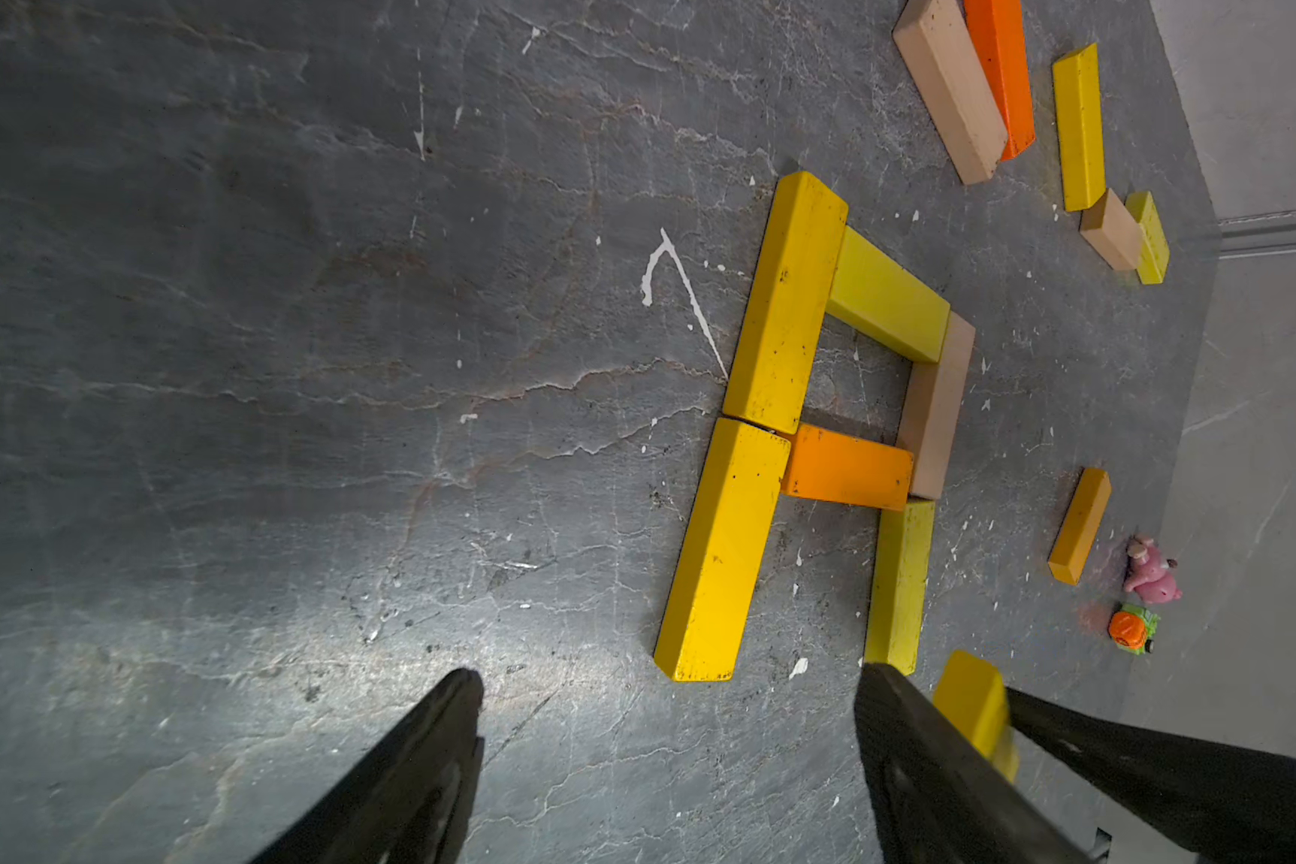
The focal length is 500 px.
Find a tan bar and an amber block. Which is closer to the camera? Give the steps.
Tan bar: pixel (940, 409), depth ~ 25.7 cm
Amber block: pixel (1081, 525), depth ~ 39.9 cm
Comparison: 25.7 < 39.9
Closer to the camera: tan bar
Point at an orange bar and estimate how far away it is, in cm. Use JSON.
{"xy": [848, 473], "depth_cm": 22.3}
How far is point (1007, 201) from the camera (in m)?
0.304
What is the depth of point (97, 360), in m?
0.102
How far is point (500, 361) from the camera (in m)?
0.147
